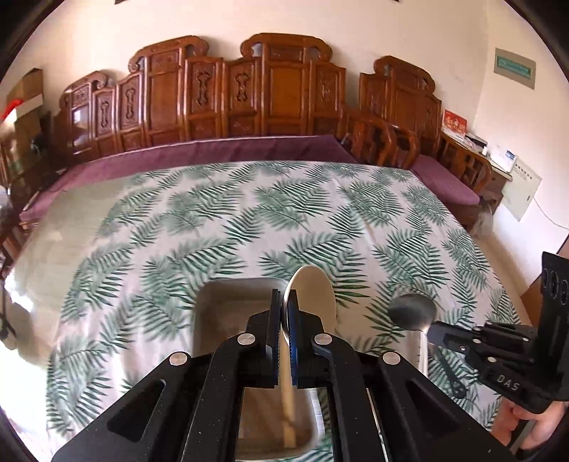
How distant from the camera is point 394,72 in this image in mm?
948

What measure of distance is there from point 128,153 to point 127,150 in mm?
100

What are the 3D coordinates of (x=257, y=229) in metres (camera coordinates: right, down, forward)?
(-0.050, -0.023, 0.407)

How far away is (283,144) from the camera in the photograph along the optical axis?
1025 millimetres

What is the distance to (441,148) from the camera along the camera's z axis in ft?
3.837

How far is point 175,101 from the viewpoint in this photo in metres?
0.941

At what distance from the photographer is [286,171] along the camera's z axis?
57.8 centimetres

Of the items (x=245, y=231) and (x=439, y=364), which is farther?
(x=245, y=231)

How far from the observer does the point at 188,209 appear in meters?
0.439

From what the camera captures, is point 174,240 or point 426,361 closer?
point 426,361

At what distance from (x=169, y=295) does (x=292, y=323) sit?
268 mm

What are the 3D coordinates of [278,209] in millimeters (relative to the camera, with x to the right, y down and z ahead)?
(-12, -67, 454)

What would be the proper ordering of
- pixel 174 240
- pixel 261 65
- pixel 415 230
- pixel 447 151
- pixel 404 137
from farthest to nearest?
1. pixel 447 151
2. pixel 261 65
3. pixel 404 137
4. pixel 415 230
5. pixel 174 240

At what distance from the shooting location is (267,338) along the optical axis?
0.086 meters

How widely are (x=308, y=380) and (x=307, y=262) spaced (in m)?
0.292

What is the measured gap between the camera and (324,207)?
0.473 meters

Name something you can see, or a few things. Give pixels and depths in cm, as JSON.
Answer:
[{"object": "rectangular stainless-steel tray", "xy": [228, 313], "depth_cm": 28.0}, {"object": "shiny metal spoon", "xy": [413, 313], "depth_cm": 15.4}]

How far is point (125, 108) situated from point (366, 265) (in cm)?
150.0
